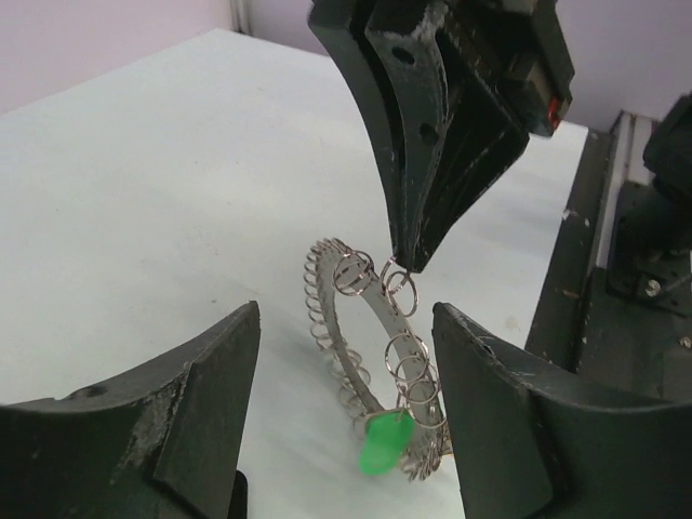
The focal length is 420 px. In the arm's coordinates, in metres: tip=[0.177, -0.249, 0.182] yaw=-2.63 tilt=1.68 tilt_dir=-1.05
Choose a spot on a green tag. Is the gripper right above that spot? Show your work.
Green tag: at (384, 446)
Spot straight below the gripper: (334, 484)
Error right in the picture ~ 0.025 m
Error up in the picture ~ -0.001 m
Picture right, in the arm's axes = (cos(yaw), sin(yaw)) = (cos(-2.63), sin(-2.63)) = (-0.872, -0.490)
Picture up, in the arm's axes = (-sin(yaw), cos(yaw)) = (0.490, -0.872)
Move = error right * picture right + error up * picture up = 0.025 * (-0.872, -0.490) + (-0.001) * (0.490, -0.872) = (-0.022, -0.011) m
Goal = tip + move = (0.177, -0.249) + (-0.022, -0.011) = (0.155, -0.260) m
Distance to move = sqrt((-0.022)**2 + (-0.011)**2) = 0.025 m
Lined up (within 0.02 m)? 0.025 >= 0.02, so no
